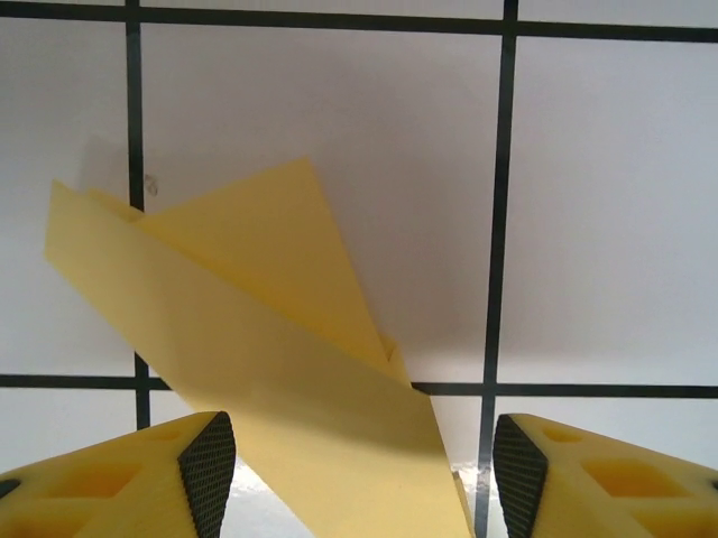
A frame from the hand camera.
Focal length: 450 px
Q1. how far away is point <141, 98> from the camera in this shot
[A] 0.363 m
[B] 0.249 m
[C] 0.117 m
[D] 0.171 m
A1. [C] 0.117 m

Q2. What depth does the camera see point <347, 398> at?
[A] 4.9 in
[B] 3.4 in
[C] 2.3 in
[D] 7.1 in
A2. [A] 4.9 in

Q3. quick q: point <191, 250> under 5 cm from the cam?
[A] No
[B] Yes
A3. [A] No

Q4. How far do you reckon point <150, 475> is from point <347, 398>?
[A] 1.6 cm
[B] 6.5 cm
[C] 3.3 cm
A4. [B] 6.5 cm

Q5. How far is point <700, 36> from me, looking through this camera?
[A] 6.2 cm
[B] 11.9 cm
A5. [B] 11.9 cm

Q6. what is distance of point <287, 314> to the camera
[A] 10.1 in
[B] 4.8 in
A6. [B] 4.8 in

